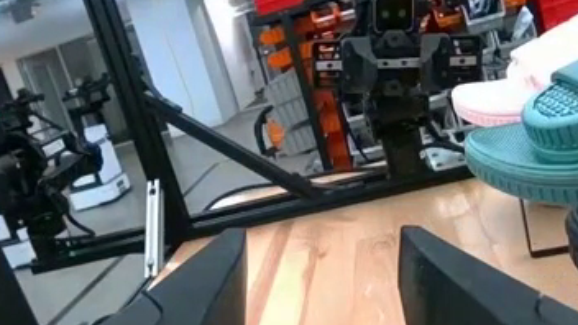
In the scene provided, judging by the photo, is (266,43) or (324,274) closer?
(324,274)

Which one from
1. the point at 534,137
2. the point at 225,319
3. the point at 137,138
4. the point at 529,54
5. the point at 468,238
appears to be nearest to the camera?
the point at 225,319

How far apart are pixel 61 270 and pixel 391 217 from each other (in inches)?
22.13

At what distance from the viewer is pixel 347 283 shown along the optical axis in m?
0.547

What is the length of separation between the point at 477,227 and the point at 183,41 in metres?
5.354

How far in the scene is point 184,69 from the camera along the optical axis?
5652 millimetres

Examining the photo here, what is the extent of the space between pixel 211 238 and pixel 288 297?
10.96 inches

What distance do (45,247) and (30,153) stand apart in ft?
0.533

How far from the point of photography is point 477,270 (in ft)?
0.274

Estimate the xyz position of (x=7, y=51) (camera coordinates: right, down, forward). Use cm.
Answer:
(-267.2, -105.0, 486.5)

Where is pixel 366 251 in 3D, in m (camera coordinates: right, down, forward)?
(0.088, 0.102, 0.606)

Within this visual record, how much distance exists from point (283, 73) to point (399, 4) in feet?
7.673

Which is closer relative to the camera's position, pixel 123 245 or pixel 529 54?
pixel 529 54

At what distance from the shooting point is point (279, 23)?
278.9 centimetres

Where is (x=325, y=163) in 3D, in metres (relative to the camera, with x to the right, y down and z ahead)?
(0.198, 0.005, 2.895)

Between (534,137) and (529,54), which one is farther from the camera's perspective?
(529,54)

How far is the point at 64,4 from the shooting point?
4.918 metres

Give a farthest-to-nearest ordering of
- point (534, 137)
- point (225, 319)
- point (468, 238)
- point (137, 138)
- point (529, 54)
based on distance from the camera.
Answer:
point (137, 138) > point (468, 238) > point (529, 54) > point (534, 137) > point (225, 319)

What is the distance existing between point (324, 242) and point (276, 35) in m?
2.308

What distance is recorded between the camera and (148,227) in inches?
29.97

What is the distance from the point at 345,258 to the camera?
1.975 feet

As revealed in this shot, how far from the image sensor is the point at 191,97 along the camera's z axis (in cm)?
570.7

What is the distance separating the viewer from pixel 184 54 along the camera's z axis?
18.430 feet
